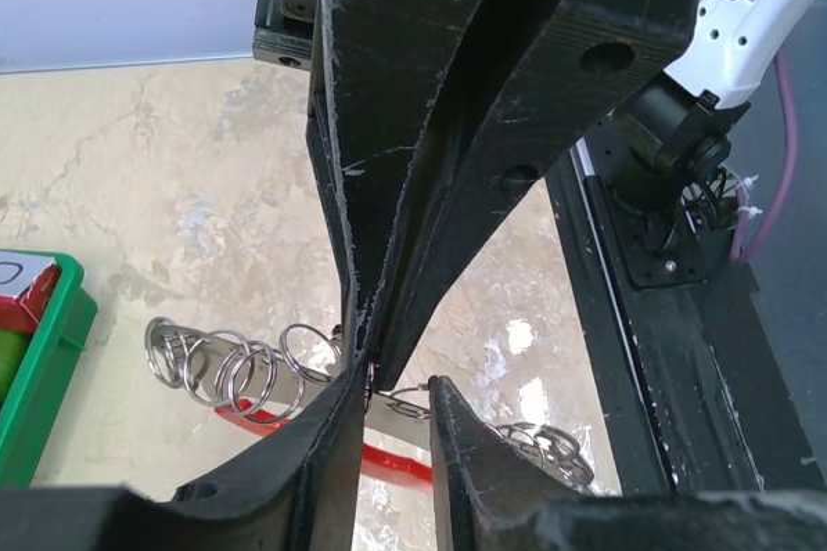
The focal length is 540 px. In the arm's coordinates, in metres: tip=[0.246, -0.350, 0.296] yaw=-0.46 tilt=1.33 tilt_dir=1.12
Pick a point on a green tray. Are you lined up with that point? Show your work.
Green tray: pixel (15, 443)
Going straight down, the gripper lands at: (396, 384)
Offset right in the picture ≈ -0.287 m
Offset up in the picture ≈ 0.037 m, ignoring height (the point only appears below the landing spot because of the viewpoint)
Picture right, in the arm's axes = (cos(yaw), sin(yaw)) = (cos(-0.46), sin(-0.46)) = (0.896, -0.444)
Picture up, in the arm's axes = (-sin(yaw), cos(yaw)) = (0.444, 0.896)
Move = offset right × picture right + offset up × picture up = -0.287 × (0.896, -0.444) + 0.037 × (0.444, 0.896) = (-0.241, 0.161) m
Goal = tip + move = (0.246, -0.350) + (-0.241, 0.161) = (0.005, -0.189) m
Distance to move = √((-0.241)² + 0.161²) = 0.290 m
Lined up (within 0.02 m)? 0.290 ≥ 0.02, so no
